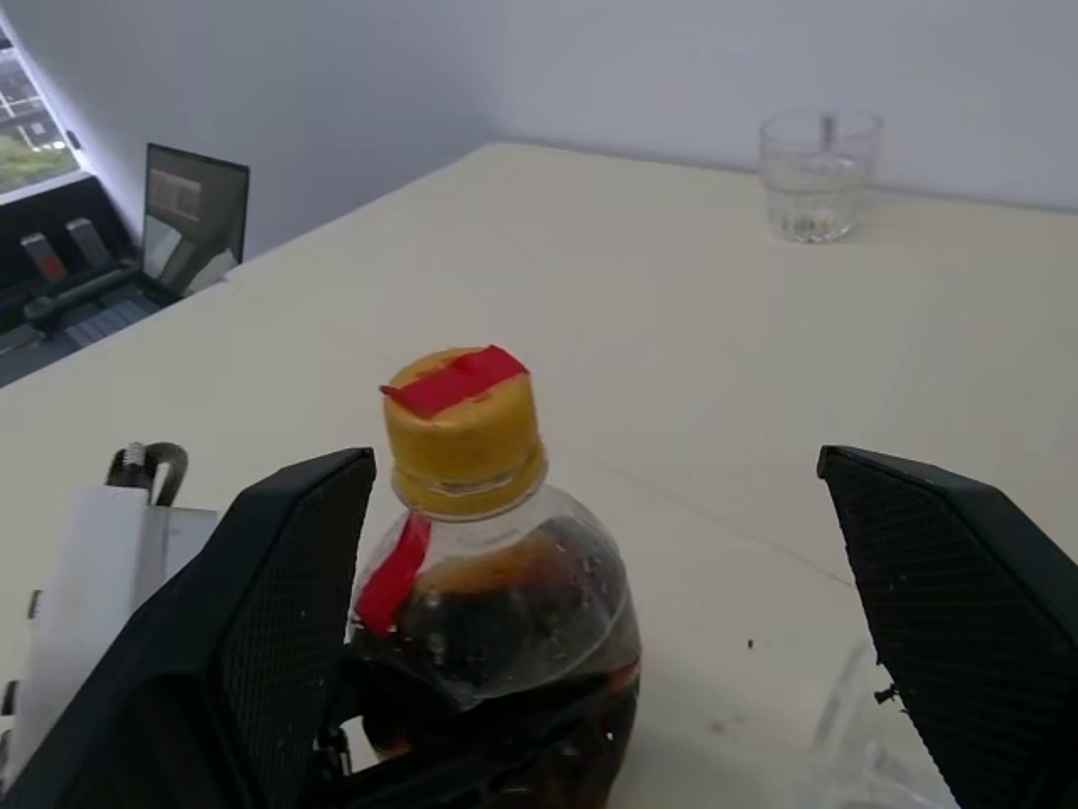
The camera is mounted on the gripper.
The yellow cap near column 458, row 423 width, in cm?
2.7 cm, roughly.
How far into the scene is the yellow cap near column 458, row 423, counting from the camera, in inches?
Roughly 4.4 in.
